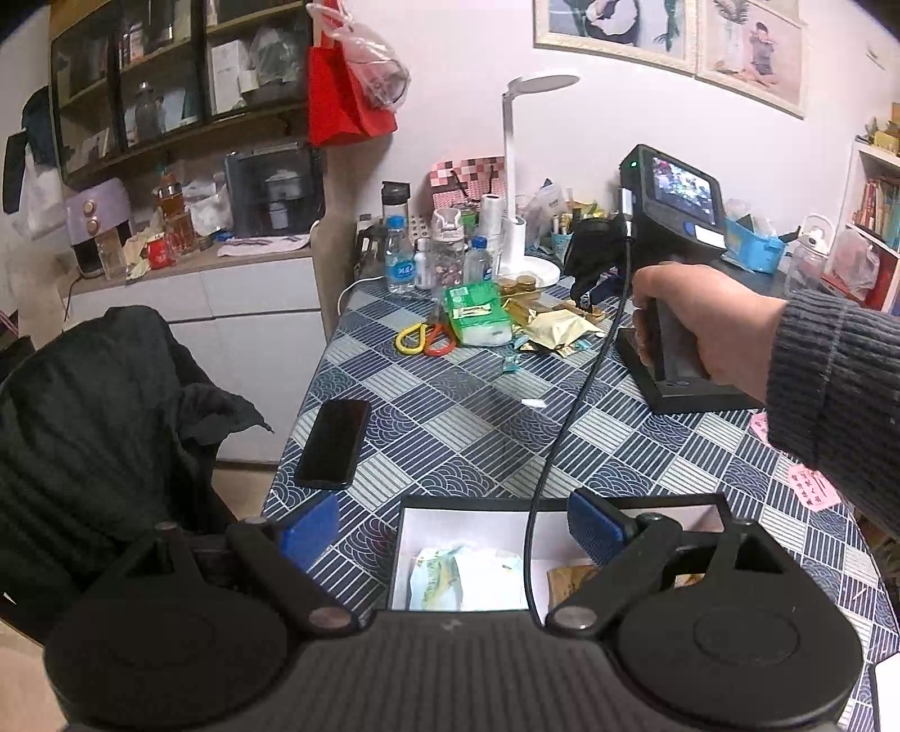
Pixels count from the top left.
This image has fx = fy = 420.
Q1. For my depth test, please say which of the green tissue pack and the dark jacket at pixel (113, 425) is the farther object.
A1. the green tissue pack

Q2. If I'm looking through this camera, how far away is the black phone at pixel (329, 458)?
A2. 0.553 m

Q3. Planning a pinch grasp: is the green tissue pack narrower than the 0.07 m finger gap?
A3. nope

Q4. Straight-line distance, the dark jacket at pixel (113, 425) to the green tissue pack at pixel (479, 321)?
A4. 0.616 m

